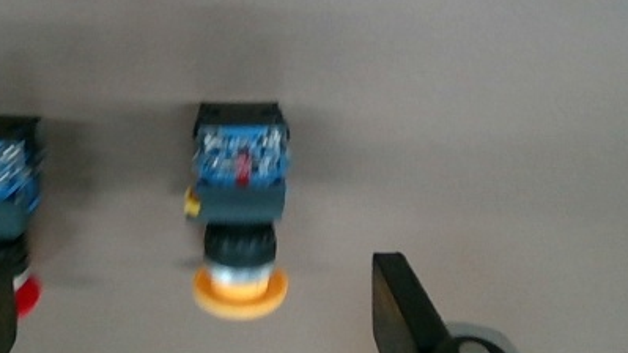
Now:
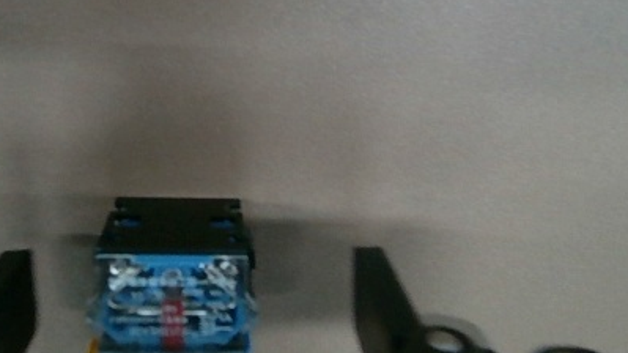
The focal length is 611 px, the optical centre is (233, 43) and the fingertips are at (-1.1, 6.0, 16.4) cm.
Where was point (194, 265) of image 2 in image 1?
[254, 135]
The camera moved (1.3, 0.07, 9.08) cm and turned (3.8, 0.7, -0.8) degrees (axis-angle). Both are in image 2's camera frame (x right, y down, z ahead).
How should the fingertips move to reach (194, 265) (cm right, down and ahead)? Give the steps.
In image 1: (254, 135)
Lens distortion: small
Without the rotation = (254, 135) rotated by (-3.8, -0.7, 0.8) degrees = (245, 177)
Shift in y = 177 − 265 = -88 px
Pixels from centre = 177 − 43 = 134 px
Depth = (focal length × move down − pixels from centre × move ahead) / shift = (611 × 0.07 − 134 × 9.08) / (-88) = (42.77 − 1216.72) / (-88) = -1173.95 / (-88) = 13.3 cm
Right of the camera = (x − centre x) × depth / focal length = (194 − 233) × 13.3 / 611 = -0.8 cm
Down from the camera = (y − centre y) × depth / focal length = (265 − 43) × 13.3 / 611 = 4.8 cm
From the fingertips = (right, down, depth) − fingertips = (-0.8, 4.8, 13.3) − (-1.1, 6.0, 16.4) = (0.3, -1.2, -3.1) cm
Would the fingertips close on that exact spot? maybe
